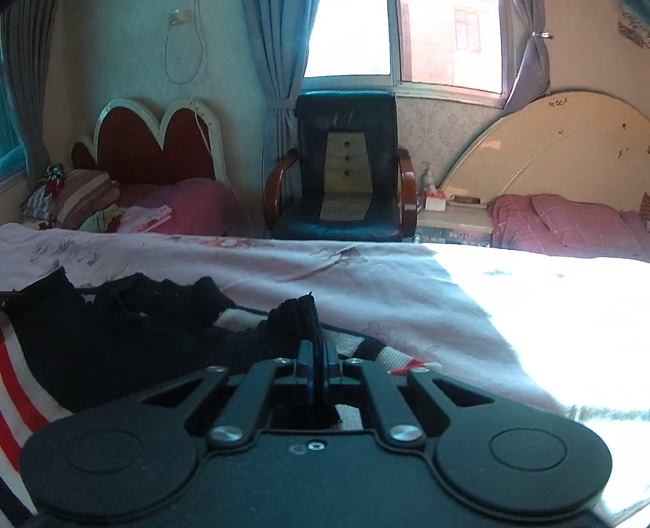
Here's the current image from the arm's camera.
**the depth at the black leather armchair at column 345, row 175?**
Approx. 129.9 centimeters

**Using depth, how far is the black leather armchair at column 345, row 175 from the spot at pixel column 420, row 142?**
Approx. 41.2 centimeters

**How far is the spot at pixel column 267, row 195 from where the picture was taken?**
Approx. 110.1 centimeters

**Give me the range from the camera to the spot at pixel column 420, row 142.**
Approx. 129.4 centimeters

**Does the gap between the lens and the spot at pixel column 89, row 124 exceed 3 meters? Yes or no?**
No

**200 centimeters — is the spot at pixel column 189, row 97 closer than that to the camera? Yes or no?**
Yes

